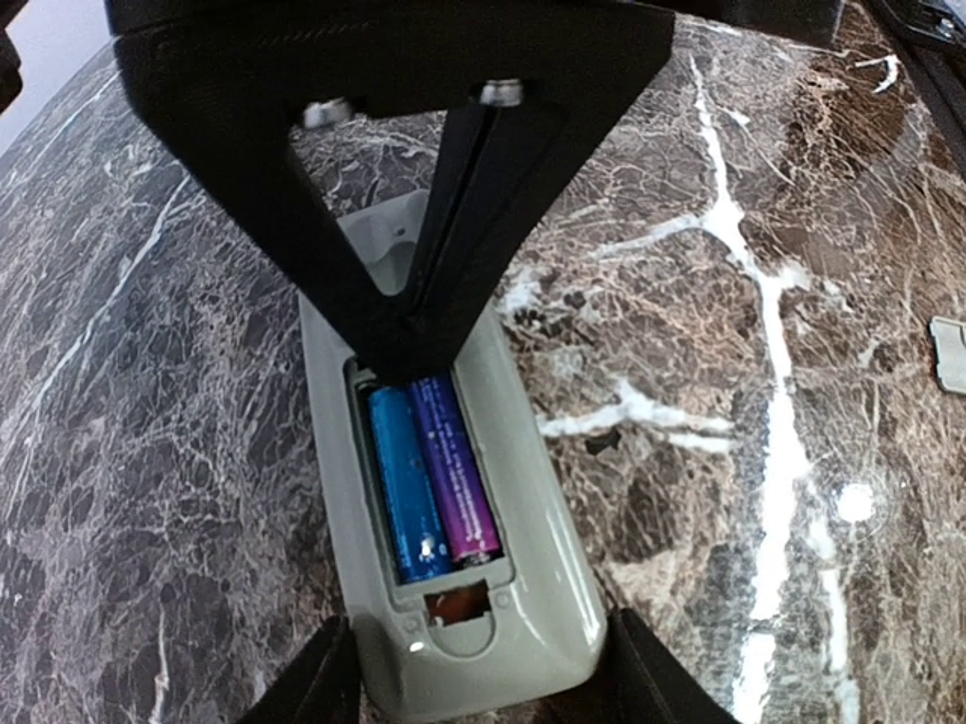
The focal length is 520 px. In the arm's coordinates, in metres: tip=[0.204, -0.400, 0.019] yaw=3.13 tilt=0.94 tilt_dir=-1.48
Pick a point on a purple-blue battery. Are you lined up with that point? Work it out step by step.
Purple-blue battery: pixel (447, 451)
Going straight down, the gripper lands at: (482, 638)
Error right in the picture ≈ -0.004 m
Error up in the picture ≈ 0.036 m
Picture right, in the arm's axes = (cos(yaw), sin(yaw)) = (cos(3.13), sin(3.13)) = (-1.000, 0.012)
Picture up, in the arm's axes = (-sin(yaw), cos(yaw)) = (-0.012, -1.000)
Move = error right × picture right + error up × picture up = -0.004 × (-1.000, 0.012) + 0.036 × (-0.012, -1.000) = (0.004, -0.036) m
Goal = tip + move = (0.204, -0.400) + (0.004, -0.036) = (0.208, -0.436) m
Length of the move = √(0.004² + (-0.036)²) = 0.036 m
Lined up (within 0.02 m)? 0.036 ≥ 0.02, so no
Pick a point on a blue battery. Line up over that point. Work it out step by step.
Blue battery: pixel (420, 549)
Going straight down, the gripper lands at: (482, 638)
Error right in the picture ≈ -0.009 m
Error up in the picture ≈ 0.017 m
Picture right, in the arm's axes = (cos(yaw), sin(yaw)) = (cos(3.13), sin(3.13)) = (-1.000, 0.012)
Picture up, in the arm's axes = (-sin(yaw), cos(yaw)) = (-0.012, -1.000)
Move = error right × picture right + error up × picture up = -0.009 × (-1.000, 0.012) + 0.017 × (-0.012, -1.000) = (0.009, -0.017) m
Goal = tip + move = (0.204, -0.400) + (0.009, -0.017) = (0.213, -0.417) m
Length of the move = √(0.009² + (-0.017)²) = 0.019 m
Lined up before moving (within 0.02 m)? 0.019 < 0.02, so yes
